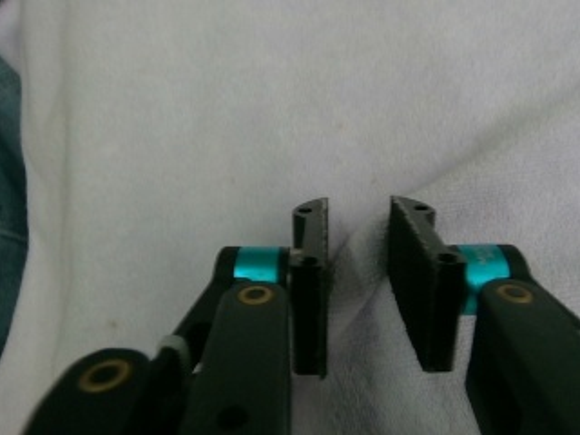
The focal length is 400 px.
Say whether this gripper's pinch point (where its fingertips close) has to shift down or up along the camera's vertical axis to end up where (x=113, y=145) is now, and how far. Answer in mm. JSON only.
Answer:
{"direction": "up", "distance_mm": 38}

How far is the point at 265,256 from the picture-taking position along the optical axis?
8.9 cm

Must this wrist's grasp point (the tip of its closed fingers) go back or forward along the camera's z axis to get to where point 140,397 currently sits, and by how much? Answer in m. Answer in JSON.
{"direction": "back", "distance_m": 0.057}

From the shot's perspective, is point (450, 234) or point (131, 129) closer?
point (450, 234)

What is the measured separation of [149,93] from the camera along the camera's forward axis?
18.2 cm

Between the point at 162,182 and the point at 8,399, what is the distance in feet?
0.363

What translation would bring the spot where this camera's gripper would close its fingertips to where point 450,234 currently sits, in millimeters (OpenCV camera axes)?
(38, -1, 19)

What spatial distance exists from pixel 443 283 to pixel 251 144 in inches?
4.44

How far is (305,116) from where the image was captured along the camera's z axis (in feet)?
0.551

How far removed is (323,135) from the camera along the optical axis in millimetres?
164

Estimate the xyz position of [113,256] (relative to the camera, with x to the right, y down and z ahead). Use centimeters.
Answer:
(-6.9, 1.5, 16.0)

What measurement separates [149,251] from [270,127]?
0.232 feet

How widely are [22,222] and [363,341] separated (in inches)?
8.24

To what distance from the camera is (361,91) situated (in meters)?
0.167

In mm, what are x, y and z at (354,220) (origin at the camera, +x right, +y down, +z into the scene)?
(24, 1, 147)

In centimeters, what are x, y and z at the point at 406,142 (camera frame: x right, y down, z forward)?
(4.8, -3.1, 15.8)

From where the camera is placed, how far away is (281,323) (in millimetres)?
65

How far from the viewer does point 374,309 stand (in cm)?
12.5

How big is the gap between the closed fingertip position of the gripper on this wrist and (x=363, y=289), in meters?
0.025

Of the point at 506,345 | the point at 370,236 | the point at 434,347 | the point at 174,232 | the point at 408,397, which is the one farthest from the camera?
the point at 174,232

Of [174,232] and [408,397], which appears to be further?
[174,232]

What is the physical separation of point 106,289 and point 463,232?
0.133 metres

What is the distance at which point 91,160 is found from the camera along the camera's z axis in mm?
177

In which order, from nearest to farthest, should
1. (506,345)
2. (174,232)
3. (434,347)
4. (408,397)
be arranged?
(506,345), (434,347), (408,397), (174,232)

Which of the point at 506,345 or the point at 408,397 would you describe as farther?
the point at 408,397

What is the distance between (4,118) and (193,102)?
16.4cm

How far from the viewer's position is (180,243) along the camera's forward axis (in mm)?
159
